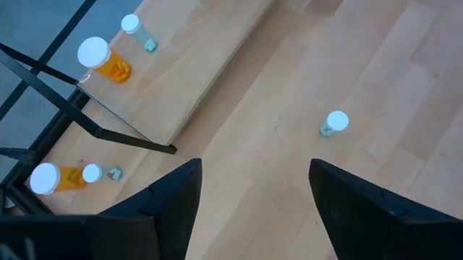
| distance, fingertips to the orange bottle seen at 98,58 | 313mm |
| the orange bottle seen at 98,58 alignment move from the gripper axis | left 197mm, up 42mm |
